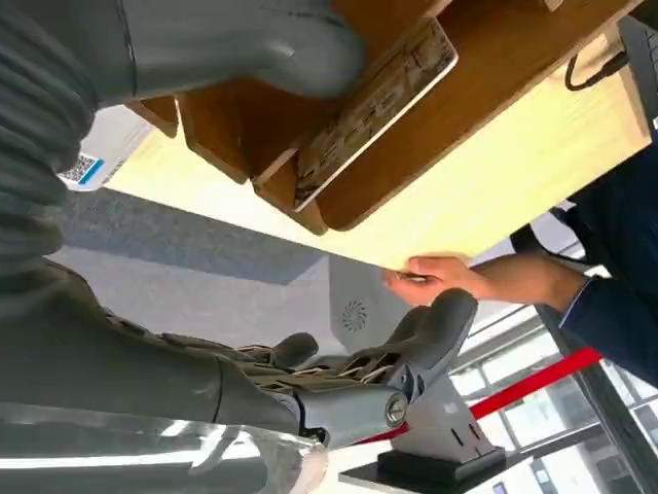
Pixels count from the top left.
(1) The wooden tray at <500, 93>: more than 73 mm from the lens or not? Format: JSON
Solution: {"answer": true}
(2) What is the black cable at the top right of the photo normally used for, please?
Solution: A cable like that is normally used to carry power or data between devices.
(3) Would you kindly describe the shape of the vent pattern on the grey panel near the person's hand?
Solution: The vent pattern is round.
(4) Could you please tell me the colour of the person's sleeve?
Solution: The person's sleeve is dark navy blue.
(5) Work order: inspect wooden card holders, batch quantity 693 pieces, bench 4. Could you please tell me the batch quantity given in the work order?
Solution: The batch quantity is 693 pieces.
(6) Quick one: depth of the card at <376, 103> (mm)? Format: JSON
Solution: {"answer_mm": 110}
